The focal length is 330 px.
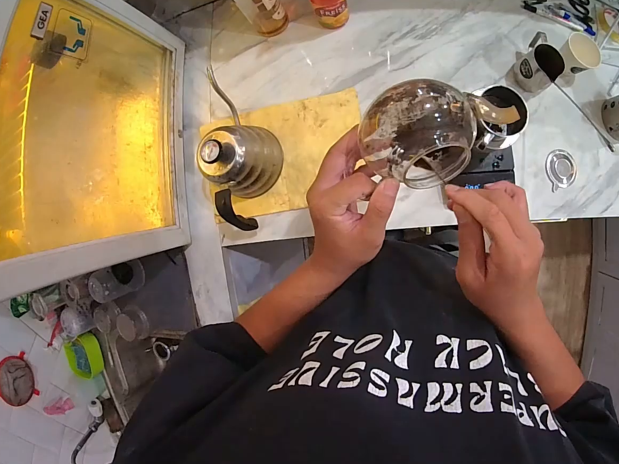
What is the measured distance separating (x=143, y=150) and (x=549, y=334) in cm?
63.2

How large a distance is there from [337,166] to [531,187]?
1.397 ft

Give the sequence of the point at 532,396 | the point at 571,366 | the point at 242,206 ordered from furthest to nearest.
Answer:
the point at 242,206 → the point at 571,366 → the point at 532,396

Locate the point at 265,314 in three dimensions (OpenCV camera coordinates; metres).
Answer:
(-0.052, 0.095, 0.370)

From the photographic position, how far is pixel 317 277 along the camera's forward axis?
13.74 inches

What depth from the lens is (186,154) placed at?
0.634 m

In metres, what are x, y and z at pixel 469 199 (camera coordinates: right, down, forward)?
(0.120, -0.027, 0.227)

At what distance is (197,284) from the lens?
65.6 centimetres

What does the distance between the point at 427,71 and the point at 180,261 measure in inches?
24.00

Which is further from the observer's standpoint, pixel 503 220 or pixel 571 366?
pixel 571 366

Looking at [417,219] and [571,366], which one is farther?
[417,219]

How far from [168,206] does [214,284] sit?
7.17 inches

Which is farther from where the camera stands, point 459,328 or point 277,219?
point 277,219

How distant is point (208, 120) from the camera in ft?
2.030

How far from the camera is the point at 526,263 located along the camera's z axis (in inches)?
8.07

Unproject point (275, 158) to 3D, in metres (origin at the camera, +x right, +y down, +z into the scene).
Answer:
(-0.061, -0.129, 0.571)

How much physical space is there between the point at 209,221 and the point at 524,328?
1.852 ft

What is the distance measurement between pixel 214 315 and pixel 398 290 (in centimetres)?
45.3

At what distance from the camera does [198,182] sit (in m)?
0.635

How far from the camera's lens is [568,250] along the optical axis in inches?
47.02

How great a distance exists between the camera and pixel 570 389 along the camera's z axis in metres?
0.247

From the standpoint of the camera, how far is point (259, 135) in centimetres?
54.1

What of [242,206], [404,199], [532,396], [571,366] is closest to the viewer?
[532,396]
